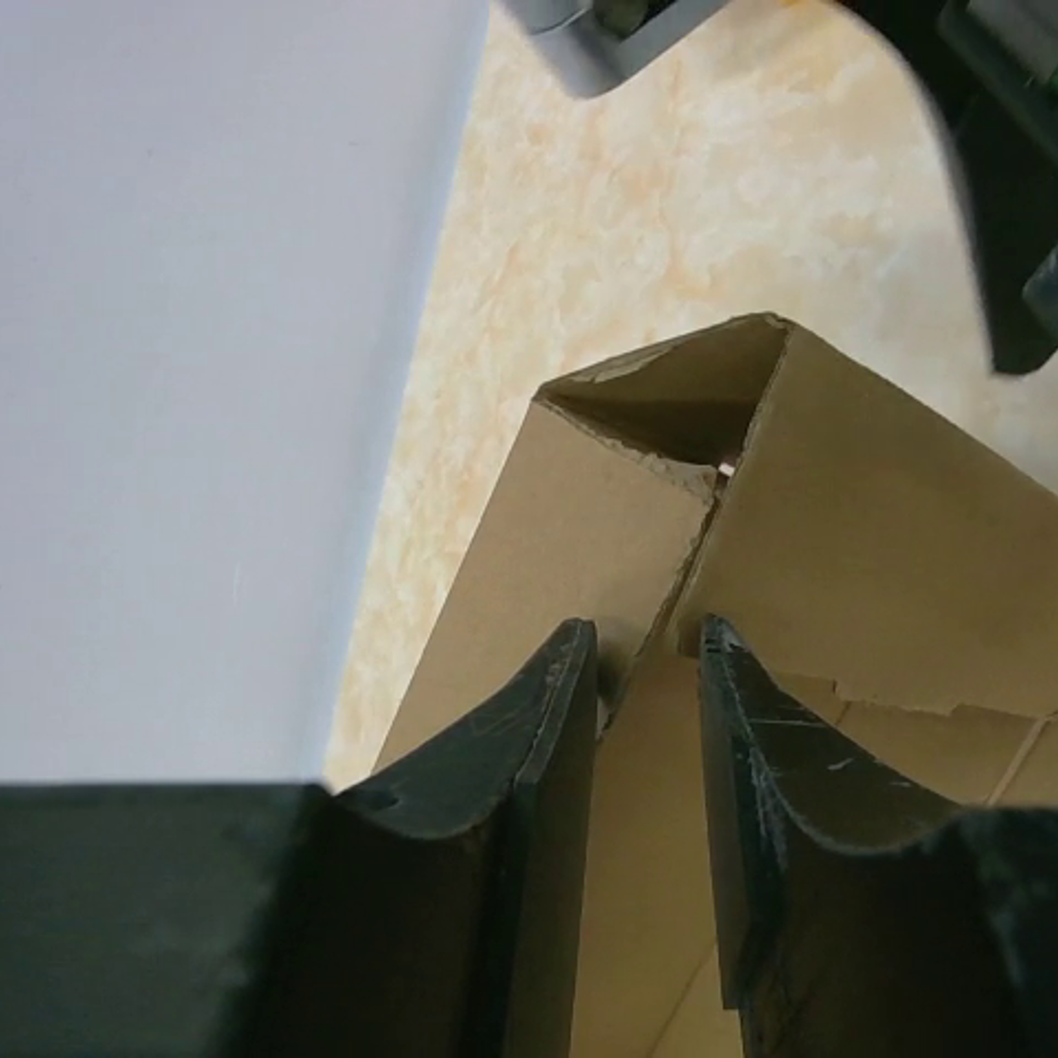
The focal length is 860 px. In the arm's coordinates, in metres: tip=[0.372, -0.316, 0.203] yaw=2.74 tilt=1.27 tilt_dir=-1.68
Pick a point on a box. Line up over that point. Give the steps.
Box: at (682, 490)
Where the gripper would land: (647, 641)
Error right in the image ≈ 0.012 m
Error up in the image ≈ 0.023 m
Image right, in the arm's axes = (cos(yaw), sin(yaw)) = (cos(2.74), sin(2.74)) = (-0.920, 0.391)
Image up, in the arm's axes = (-sin(yaw), cos(yaw)) = (-0.391, -0.920)
Move = error right × image right + error up × image up = 0.012 × (-0.920, 0.391) + 0.023 × (-0.391, -0.920) = (-0.020, -0.016) m
New position = tip + move = (0.372, -0.316) + (-0.020, -0.016) = (0.352, -0.332) m
Length of the move = √((-0.020)² + (-0.016)²) = 0.026 m
Lined up to begin with (within 0.02 m)? 0.026 ≥ 0.02, so no
